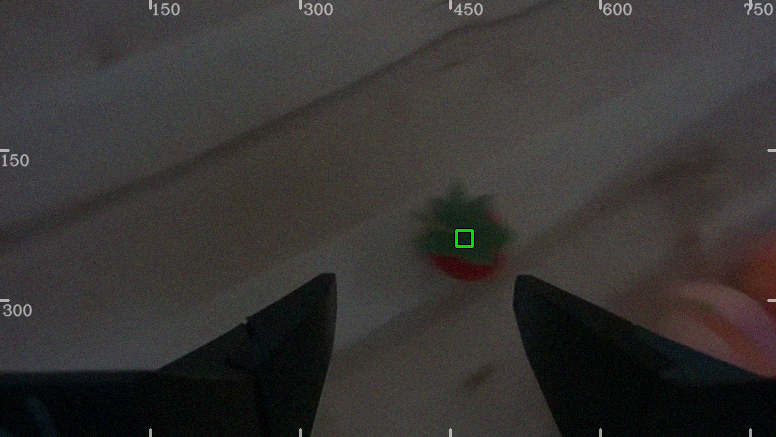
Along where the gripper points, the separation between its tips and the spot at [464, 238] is 40 mm.
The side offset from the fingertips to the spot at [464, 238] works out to 17 mm to the right.
